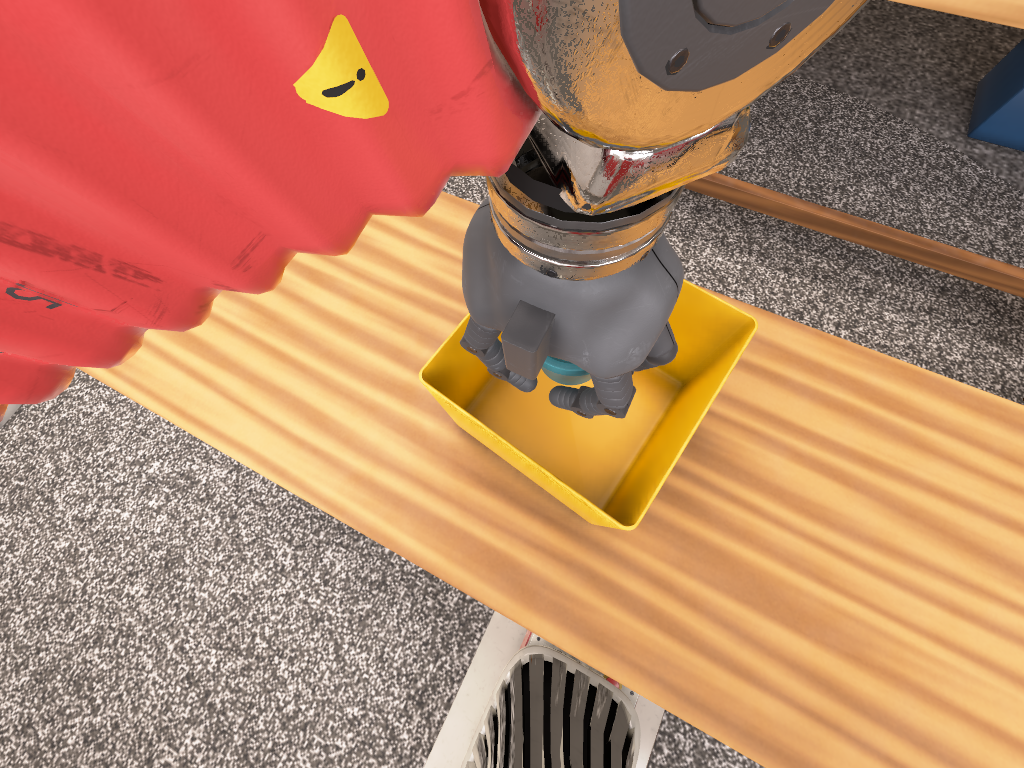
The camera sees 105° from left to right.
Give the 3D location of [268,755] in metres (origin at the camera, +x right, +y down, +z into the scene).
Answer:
(-0.682, 1.041, 1.096)

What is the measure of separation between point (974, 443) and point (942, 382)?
3.10 inches

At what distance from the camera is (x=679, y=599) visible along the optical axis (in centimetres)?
43.7

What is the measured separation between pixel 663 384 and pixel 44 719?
1966 mm

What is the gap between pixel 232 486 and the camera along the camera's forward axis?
1340 mm

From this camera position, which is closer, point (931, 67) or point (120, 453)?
point (120, 453)

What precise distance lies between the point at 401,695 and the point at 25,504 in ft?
4.825

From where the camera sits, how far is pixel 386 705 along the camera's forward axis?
111.8 centimetres

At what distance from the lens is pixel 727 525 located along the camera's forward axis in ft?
1.505

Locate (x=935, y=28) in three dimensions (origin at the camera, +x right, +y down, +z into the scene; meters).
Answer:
(2.003, -1.681, 1.849)

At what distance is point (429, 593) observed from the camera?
120.4cm

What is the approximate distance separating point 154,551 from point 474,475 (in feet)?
4.745

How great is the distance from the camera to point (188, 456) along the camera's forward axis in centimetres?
138.1

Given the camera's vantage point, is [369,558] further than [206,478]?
No

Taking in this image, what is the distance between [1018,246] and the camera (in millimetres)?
1469

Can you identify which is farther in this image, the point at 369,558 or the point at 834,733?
the point at 369,558

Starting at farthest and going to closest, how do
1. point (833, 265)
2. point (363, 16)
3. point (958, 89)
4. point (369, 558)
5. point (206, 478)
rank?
point (958, 89) > point (833, 265) > point (206, 478) > point (369, 558) > point (363, 16)

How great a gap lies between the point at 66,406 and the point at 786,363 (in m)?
2.248

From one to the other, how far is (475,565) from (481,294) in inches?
15.25

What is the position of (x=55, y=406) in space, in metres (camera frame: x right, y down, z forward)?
(-1.715, 0.085, 1.470)

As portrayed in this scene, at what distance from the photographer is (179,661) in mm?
1181

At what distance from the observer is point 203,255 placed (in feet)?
0.204

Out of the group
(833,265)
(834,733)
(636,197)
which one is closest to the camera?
(636,197)
